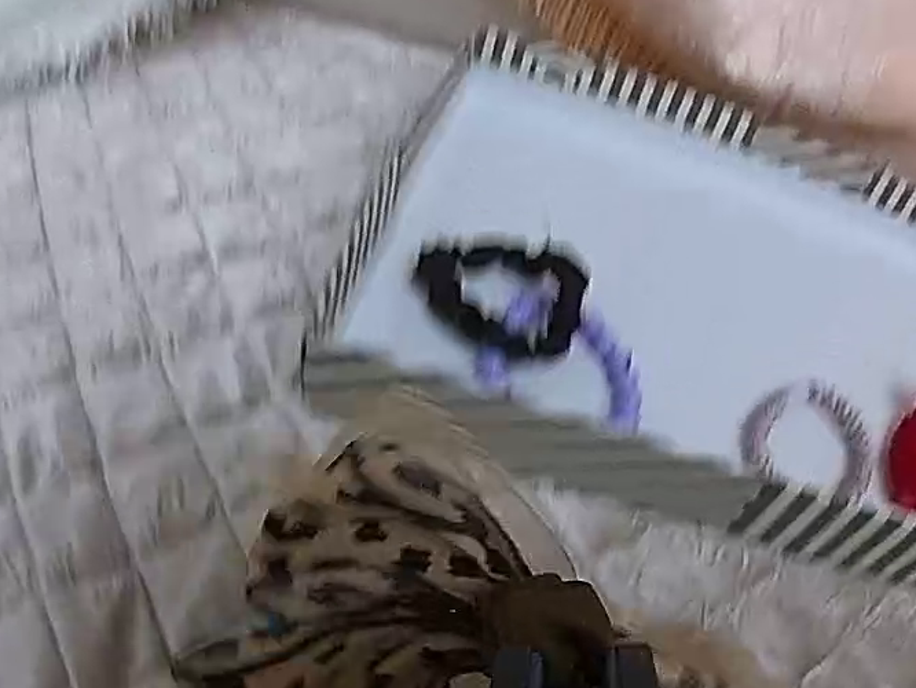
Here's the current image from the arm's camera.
[request] Does dragging the striped tray at (869, 538) rightward take it away from the middle of the image? Format: JSON
[reply] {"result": "yes"}
[request] Which way should I slide the crop box to centre the striped tray at (869, 538), left or right? Format: JSON
[reply] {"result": "right"}
